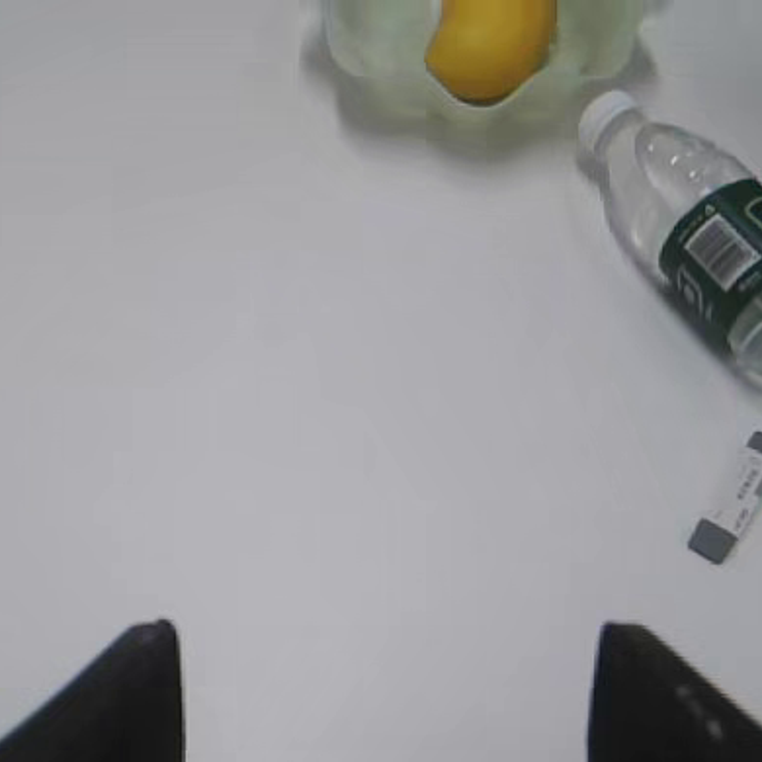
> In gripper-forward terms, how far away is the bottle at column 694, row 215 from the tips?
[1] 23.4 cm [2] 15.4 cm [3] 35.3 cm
3
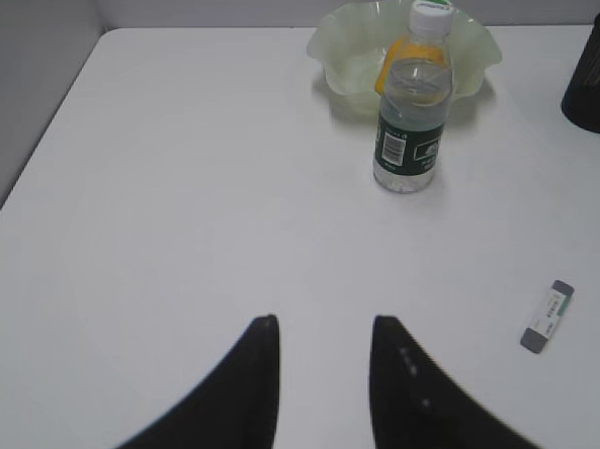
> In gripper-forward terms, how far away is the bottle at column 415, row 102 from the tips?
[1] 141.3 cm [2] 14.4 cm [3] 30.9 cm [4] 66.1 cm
3
